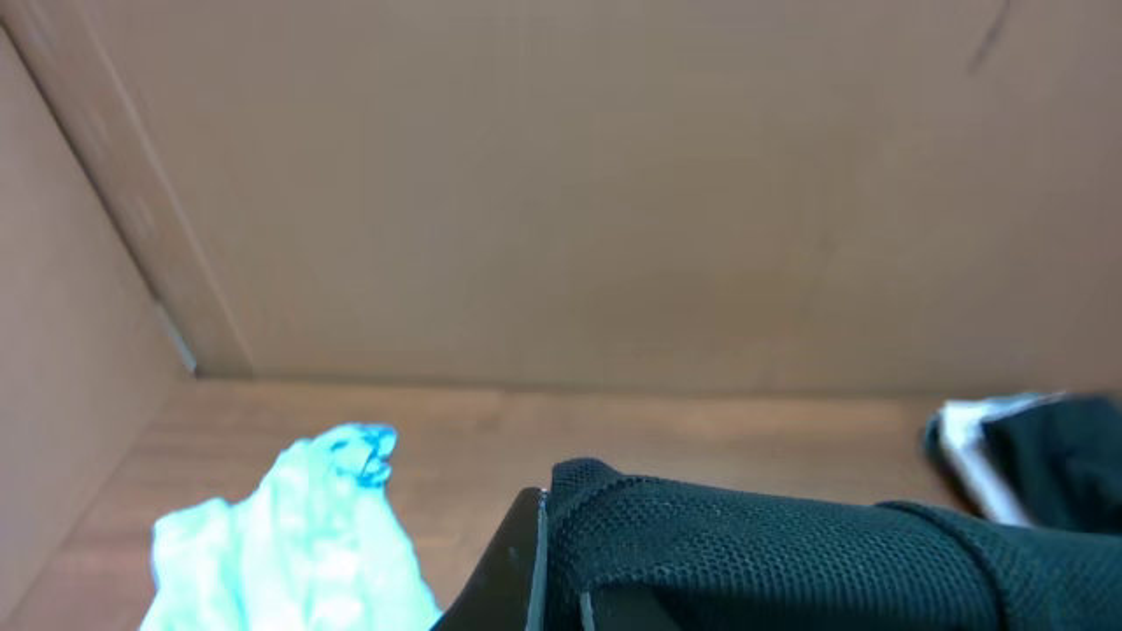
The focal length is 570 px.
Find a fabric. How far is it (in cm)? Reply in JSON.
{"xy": [293, 560], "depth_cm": 64.5}
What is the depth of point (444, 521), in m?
0.715
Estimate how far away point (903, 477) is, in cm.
80.2
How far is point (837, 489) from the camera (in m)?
0.781
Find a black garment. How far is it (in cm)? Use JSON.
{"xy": [1054, 446], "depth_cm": 68.7}
